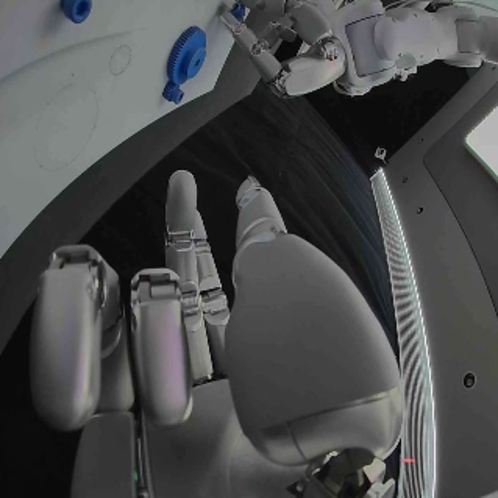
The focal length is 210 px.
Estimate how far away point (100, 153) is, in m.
0.184
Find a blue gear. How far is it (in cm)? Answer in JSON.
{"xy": [188, 55], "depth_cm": 19.4}
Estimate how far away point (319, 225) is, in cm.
113.4
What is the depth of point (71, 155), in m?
0.143
